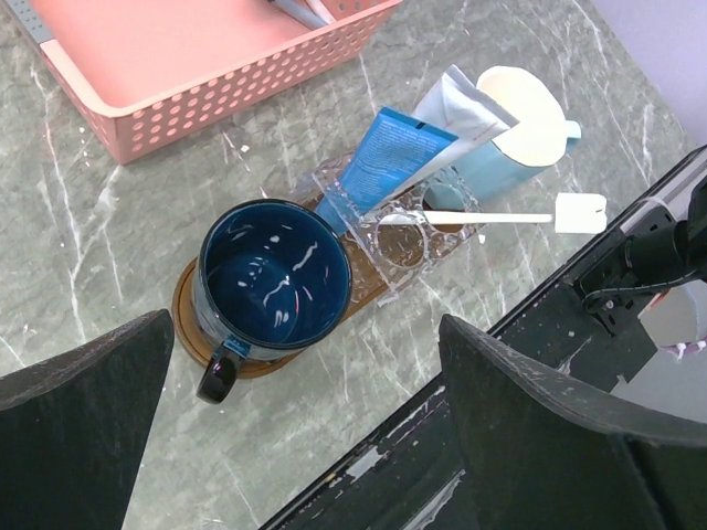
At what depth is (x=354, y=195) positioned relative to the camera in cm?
30.6

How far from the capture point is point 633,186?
0.60m

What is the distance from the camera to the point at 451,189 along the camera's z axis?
34.4 cm

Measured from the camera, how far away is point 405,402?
404 millimetres

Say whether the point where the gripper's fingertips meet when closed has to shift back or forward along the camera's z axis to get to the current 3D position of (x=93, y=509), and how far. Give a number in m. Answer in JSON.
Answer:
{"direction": "back", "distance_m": 0.053}

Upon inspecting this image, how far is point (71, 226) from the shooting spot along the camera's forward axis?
1.093ft

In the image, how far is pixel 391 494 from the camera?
14.47 inches

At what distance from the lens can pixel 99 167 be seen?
0.35 metres

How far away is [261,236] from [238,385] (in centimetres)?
11.7

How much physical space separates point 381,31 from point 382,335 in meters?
0.33

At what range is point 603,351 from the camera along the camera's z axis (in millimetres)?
496

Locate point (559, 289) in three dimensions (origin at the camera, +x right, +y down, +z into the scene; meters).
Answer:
(0.211, 0.026, 0.502)

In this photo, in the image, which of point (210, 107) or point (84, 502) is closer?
point (84, 502)

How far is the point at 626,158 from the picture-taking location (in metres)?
0.62

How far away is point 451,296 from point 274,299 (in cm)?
18.0

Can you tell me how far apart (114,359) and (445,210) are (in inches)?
11.23

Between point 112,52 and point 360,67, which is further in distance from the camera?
point 360,67

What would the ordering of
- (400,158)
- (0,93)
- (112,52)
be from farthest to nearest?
(112,52)
(0,93)
(400,158)

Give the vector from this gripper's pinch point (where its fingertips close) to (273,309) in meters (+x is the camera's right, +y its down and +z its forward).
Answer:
(-0.043, 0.014, 0.193)

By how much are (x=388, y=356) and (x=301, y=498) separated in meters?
0.13

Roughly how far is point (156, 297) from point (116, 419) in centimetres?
25.4

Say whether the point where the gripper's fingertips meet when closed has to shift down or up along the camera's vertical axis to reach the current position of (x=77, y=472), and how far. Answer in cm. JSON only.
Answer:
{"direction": "down", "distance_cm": 2.2}

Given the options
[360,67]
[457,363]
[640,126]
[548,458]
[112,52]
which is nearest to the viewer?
[548,458]

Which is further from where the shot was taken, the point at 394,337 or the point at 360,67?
the point at 360,67

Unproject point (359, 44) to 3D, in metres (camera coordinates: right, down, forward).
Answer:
(0.005, -0.211, 0.458)

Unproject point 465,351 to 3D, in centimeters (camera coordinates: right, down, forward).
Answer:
(2.8, 2.2, 12.3)

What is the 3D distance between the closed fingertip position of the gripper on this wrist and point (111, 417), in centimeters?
6.2
